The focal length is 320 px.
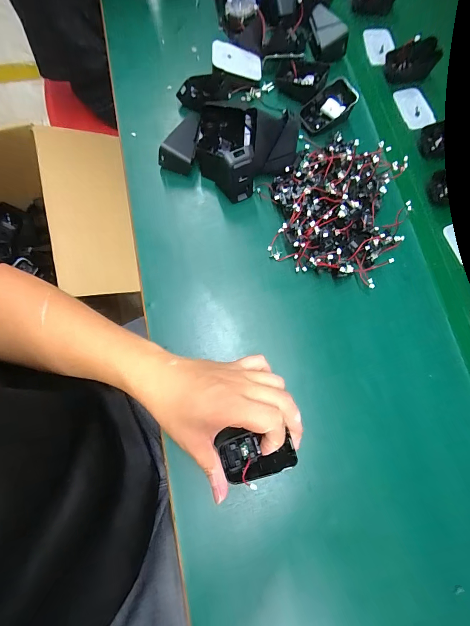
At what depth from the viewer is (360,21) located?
1.606 ft

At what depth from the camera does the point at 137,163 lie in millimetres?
428

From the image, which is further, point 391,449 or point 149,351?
point 391,449

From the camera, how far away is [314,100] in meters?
0.433

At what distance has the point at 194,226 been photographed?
0.412 m

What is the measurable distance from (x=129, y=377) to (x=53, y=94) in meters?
0.800

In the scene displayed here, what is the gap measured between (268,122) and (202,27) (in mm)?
252

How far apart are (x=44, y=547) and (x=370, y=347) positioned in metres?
0.348

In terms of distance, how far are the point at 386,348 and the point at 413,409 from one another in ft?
0.240

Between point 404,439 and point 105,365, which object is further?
point 404,439

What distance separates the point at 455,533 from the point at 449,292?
0.858ft

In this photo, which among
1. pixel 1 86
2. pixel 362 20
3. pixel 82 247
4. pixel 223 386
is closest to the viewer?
pixel 223 386

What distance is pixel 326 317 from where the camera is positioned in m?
0.384

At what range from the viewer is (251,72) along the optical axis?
0.450m

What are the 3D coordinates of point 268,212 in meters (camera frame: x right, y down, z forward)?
(0.043, -0.127, 0.407)

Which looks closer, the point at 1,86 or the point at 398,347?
the point at 398,347

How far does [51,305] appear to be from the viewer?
1.072 ft

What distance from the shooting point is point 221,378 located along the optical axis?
0.308 metres

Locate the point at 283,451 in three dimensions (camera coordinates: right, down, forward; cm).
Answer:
(4.8, 13.5, 31.6)

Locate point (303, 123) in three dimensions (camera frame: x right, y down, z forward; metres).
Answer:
(0.094, -0.261, 0.444)

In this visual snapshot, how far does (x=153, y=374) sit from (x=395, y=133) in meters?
0.458

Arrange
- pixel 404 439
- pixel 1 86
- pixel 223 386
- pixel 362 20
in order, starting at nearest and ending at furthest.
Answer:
pixel 223 386, pixel 404 439, pixel 362 20, pixel 1 86

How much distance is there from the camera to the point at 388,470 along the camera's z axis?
1.184 feet
